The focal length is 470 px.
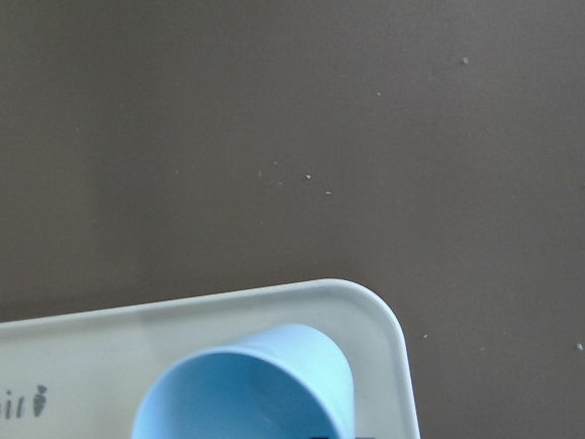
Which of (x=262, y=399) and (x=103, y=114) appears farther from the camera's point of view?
(x=103, y=114)

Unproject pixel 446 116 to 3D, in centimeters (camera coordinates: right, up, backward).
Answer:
(7.6, 5.1, -22.9)

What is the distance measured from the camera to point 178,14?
245 mm

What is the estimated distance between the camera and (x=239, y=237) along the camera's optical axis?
242 mm

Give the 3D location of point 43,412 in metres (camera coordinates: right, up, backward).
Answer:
(-0.133, -0.103, -0.253)

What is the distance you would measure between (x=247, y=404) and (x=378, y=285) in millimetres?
84

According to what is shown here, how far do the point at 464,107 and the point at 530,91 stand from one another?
32 mm

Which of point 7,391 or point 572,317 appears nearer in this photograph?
point 572,317

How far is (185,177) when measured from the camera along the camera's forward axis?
0.246 m

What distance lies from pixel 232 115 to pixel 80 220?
10.0cm

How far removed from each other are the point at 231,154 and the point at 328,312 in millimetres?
95

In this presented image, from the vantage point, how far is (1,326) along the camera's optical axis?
0.252m

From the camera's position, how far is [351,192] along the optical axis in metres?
0.235

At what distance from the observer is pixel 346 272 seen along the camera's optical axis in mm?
235

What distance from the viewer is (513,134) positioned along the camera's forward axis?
22.5cm

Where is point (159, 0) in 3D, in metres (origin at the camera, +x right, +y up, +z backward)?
(-0.071, 0.116, -0.247)

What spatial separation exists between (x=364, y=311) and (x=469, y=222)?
0.222 ft

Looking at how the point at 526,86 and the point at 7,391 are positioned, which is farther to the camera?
the point at 7,391

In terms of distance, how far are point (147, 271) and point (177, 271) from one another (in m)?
0.017

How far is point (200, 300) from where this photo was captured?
0.782 feet

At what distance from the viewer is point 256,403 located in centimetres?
22.1
